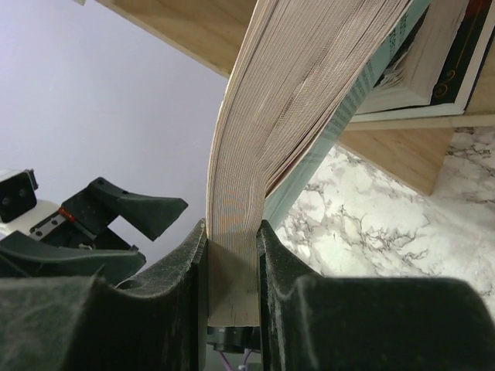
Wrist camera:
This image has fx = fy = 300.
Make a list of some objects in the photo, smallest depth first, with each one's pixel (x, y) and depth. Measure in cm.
black book: [453, 90]; 17.6 cm
wooden shelf: [412, 151]; 37.5 cm

